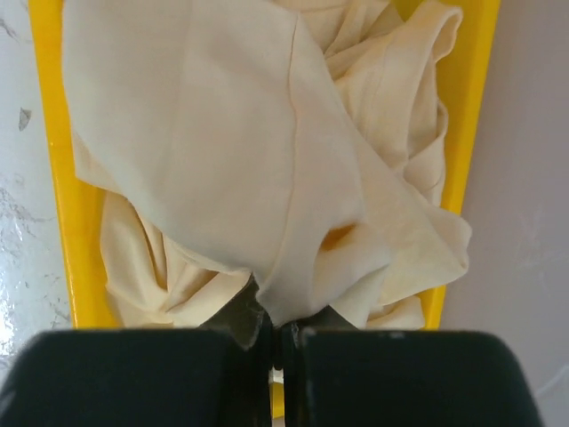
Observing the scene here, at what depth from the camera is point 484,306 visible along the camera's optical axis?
0.25 meters

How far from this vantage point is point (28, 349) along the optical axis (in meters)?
0.03

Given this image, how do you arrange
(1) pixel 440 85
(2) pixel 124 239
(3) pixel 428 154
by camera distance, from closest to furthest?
(2) pixel 124 239, (3) pixel 428 154, (1) pixel 440 85

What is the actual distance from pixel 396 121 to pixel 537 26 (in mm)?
109

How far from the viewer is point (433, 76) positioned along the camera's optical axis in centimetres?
21.1

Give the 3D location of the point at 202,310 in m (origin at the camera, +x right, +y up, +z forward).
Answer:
(-0.041, -0.050, 0.178)

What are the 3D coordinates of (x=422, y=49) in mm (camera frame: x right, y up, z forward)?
(78, 92, 192)

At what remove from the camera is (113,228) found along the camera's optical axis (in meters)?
0.18

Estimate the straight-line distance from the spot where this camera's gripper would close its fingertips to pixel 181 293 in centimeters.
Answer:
6.6

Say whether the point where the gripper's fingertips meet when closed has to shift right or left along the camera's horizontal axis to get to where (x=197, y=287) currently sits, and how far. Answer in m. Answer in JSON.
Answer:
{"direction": "left", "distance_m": 0.043}

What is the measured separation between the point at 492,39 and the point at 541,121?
0.06 metres

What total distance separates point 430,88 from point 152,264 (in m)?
0.19

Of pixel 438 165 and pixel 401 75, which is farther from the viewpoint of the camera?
pixel 438 165

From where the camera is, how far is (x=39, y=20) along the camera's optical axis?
14.1cm

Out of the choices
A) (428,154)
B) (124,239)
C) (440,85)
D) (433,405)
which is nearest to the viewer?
(433,405)

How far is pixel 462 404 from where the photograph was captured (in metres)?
0.03

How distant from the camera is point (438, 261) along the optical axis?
0.17 meters

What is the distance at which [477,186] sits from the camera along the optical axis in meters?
0.25

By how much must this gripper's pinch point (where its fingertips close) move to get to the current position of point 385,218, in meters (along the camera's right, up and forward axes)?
(0.051, 0.019, 0.016)

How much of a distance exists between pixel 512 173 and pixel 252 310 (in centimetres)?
21.9

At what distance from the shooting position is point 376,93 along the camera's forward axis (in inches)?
7.69

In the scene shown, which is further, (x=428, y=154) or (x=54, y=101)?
(x=428, y=154)

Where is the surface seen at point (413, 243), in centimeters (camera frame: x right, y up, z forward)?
(6.4, -1.4, 17.0)

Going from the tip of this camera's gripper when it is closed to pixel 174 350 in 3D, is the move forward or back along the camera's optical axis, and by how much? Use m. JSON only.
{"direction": "back", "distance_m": 0.116}

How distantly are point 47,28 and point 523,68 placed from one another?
26.2 centimetres

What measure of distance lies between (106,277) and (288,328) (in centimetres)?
14.7
